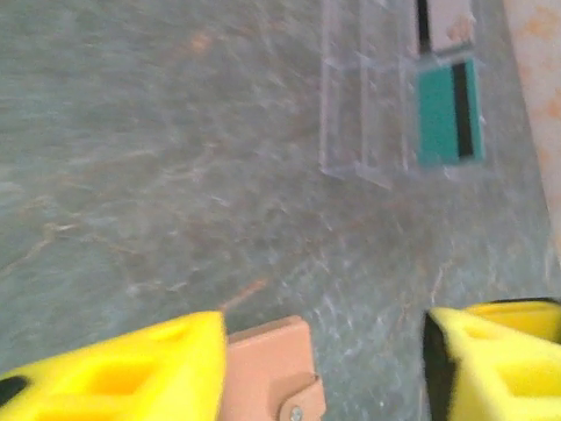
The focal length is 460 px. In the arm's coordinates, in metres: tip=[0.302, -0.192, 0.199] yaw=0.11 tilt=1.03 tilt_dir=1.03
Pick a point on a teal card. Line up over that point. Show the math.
Teal card: pixel (451, 111)
Going straight down, the gripper lands at: (56, 318)
Error right in the image ≈ 0.254 m
Error up in the image ≈ 0.159 m
Image right, in the arm's axes = (cos(yaw), sin(yaw)) = (cos(0.11), sin(0.11)) = (0.994, 0.110)
Image up, in the arm's axes = (-sin(yaw), cos(yaw)) = (-0.110, 0.994)
Move = error right * image right + error up * image up = 0.254 * (0.994, 0.110) + 0.159 * (-0.110, 0.994) = (0.235, 0.186) m
Goal = tip + move = (0.302, -0.192) + (0.235, 0.186) = (0.537, -0.006) m
Length of the move = sqrt(0.235^2 + 0.186^2) = 0.300 m
Lined up before moving (within 0.02 m)? 0.300 >= 0.02, so no
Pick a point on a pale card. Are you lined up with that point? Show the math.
Pale card: pixel (445, 6)
Going straight down, the gripper lands at: (56, 318)
Error right in the image ≈ 0.253 m
Error up in the image ≈ 0.258 m
Image right, in the arm's axes = (cos(yaw), sin(yaw)) = (cos(0.11), sin(0.11)) = (0.994, 0.110)
Image up, in the arm's axes = (-sin(yaw), cos(yaw)) = (-0.110, 0.994)
Move = error right * image right + error up * image up = 0.253 * (0.994, 0.110) + 0.258 * (-0.110, 0.994) = (0.223, 0.284) m
Goal = tip + move = (0.302, -0.192) + (0.223, 0.284) = (0.525, 0.092) m
Length of the move = sqrt(0.223^2 + 0.284^2) = 0.361 m
Lined up (within 0.02 m)? 0.361 >= 0.02, so no
